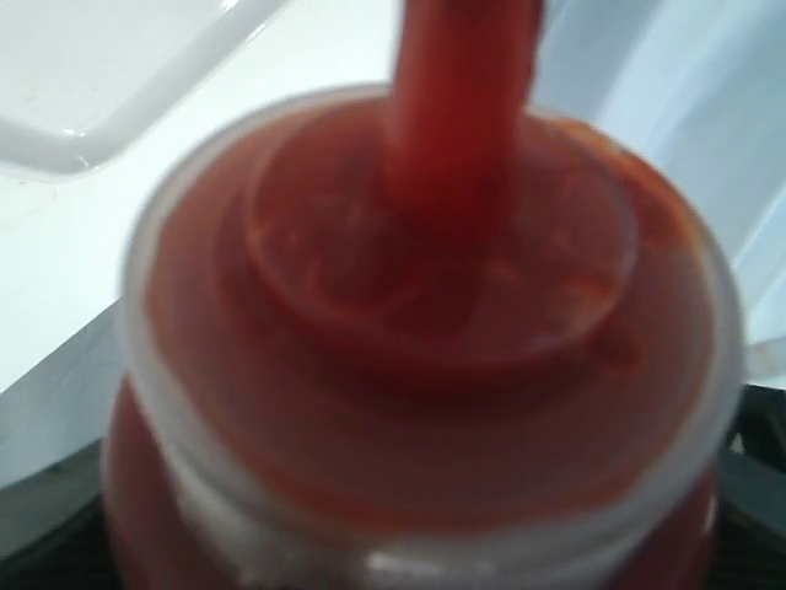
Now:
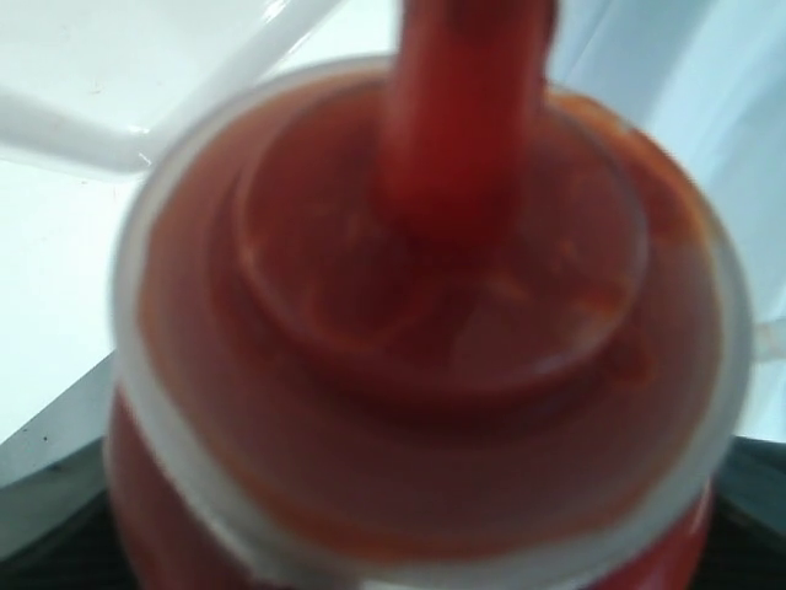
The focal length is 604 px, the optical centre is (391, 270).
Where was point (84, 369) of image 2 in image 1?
[29, 364]
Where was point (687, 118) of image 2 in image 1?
[628, 125]
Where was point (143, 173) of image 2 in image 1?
[82, 174]
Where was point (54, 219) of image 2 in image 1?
out of view
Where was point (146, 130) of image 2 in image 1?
[84, 134]
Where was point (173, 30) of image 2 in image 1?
[108, 40]
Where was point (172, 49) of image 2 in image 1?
[107, 58]
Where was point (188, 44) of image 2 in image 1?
[123, 54]
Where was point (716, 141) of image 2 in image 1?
[655, 148]
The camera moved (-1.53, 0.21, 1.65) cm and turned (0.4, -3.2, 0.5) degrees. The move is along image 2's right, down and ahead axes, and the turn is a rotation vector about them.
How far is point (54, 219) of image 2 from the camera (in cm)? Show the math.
Same point in image 1: out of view, so can't triangulate
Depth ≈ 25.5 cm
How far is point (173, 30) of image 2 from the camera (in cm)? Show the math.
Same point in image 1: (108, 40)
Lens distortion: small
With the camera's turn undone = (108, 40) rotated by (-0.4, 3.2, -0.5) degrees = (147, 53)
Disparity in x = 147 - 173 = -26 px
Pixels from centre = 147 - 391 = -244 px
Depth = (focal length * move right - pixels from centre * move ahead) / disparity = (604 * (-1.53) - (-244) * 1.65) / (-26) = (-924.12 - (-402.6)) / (-26) = -521.52 / (-26) = 20.1 cm
